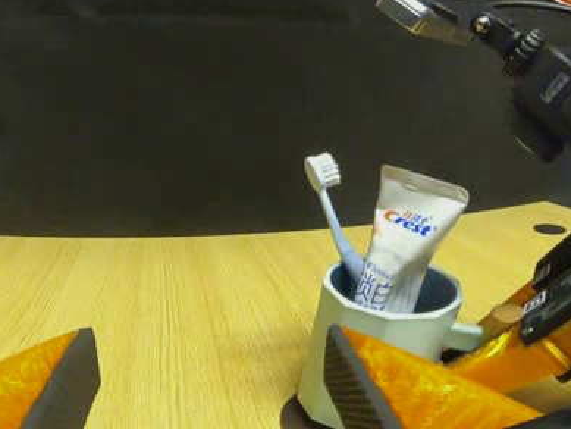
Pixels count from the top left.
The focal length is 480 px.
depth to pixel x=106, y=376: 30.7cm.
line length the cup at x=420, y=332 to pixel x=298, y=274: 28.2cm.
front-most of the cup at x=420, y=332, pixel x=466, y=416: Pixel x=466, y=416.
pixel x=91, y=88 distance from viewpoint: 49.8cm.
